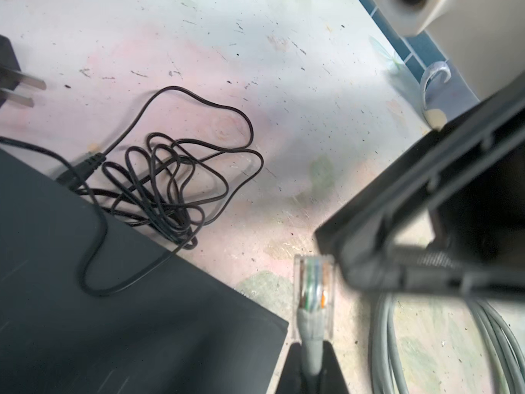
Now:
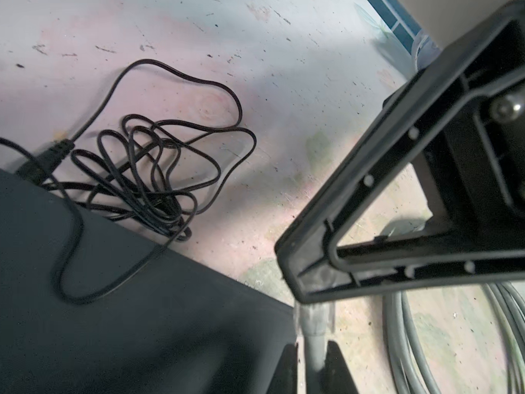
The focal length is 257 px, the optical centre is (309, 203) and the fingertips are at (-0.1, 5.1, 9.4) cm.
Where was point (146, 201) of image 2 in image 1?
[161, 210]
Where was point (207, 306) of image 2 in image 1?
[203, 309]
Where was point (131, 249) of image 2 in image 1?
[146, 251]
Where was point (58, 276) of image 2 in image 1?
[83, 271]
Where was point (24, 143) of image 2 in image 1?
[64, 154]
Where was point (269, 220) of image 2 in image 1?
[269, 236]
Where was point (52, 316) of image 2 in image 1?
[75, 304]
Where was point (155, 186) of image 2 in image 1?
[170, 198]
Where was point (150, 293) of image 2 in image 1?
[157, 292]
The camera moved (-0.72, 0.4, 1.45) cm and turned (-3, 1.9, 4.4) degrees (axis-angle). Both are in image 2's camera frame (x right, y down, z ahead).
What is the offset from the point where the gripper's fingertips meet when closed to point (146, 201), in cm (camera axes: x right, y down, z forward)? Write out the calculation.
Match in image 1: (161, 210)
Lens distortion: small
With the camera's turn undone = (161, 210) rotated by (3, -1.9, -4.4) degrees = (150, 208)
Shift in y = 208 - 201 = 7 px, too small to triangulate
Estimated depth ≈ 12.4 cm
Right of the camera = (x - centre x) · depth / focal length = (146 - 309) · 12.4 / 257 = -7.9 cm
Down from the camera = (y - centre y) · depth / focal length = (201 - 203) · 12.4 / 257 = -0.1 cm
From the fingertips = (right, down, depth) - fingertips = (-7.9, -0.1, 12.4) - (-0.1, 5.1, 9.4) = (-7.8, -5.2, 3.0) cm
Between the fingers? no
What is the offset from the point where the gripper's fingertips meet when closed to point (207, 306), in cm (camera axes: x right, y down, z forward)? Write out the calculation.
Match in image 1: (203, 309)
Lens distortion: small
With the camera's turn undone = (203, 309) rotated by (3, -1.9, -4.4) degrees = (203, 303)
Shift in x = 203 - 207 = -4 px, too small to triangulate
Estimated depth ≈ 10.8 cm
Right of the camera ≈ -4.3 cm
Down from the camera ≈ 4.0 cm
From the fingertips = (right, down, depth) - fingertips = (-4.3, 4.0, 10.8) - (-0.1, 5.1, 9.4) = (-4.2, -1.1, 1.4) cm
Between the fingers? no
